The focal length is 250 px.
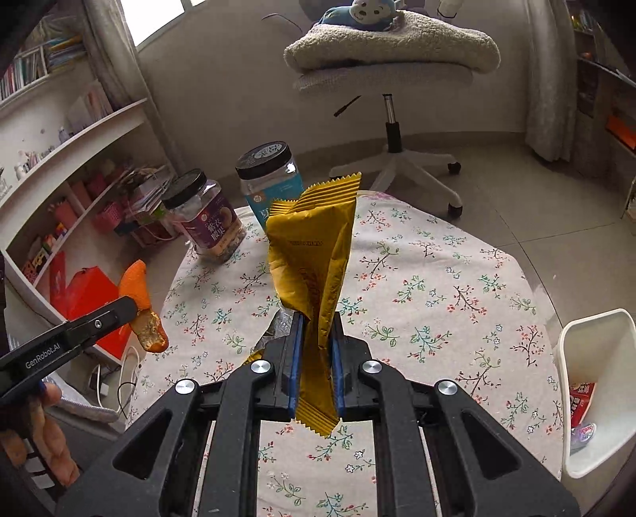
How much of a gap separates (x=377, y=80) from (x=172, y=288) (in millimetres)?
645

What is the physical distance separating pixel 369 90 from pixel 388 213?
1.037 ft

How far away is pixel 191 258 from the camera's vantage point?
19.38 inches

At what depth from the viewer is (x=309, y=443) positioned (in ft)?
0.68

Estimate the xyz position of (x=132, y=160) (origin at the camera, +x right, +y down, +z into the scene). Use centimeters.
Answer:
(-107.0, -57.3, 103.0)

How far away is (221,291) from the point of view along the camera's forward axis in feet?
1.31

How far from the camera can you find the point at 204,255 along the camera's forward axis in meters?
0.44

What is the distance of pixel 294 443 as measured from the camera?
0.690 feet

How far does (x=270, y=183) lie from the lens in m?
0.35

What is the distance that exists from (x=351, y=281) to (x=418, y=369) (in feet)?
0.51

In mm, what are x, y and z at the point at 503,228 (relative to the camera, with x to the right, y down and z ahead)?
(616, -104, 643)

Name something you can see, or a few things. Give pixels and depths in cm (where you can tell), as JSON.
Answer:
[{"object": "white bin", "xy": [596, 338]}, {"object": "yellow snack wrapper", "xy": [314, 247], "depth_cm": 11.3}]

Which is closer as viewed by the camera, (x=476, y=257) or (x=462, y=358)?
(x=462, y=358)

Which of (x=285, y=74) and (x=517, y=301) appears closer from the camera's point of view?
(x=517, y=301)

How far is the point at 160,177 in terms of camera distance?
1026mm

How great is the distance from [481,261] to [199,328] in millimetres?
446

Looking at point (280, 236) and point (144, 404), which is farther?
point (144, 404)

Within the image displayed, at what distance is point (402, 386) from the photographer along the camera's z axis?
0.07m
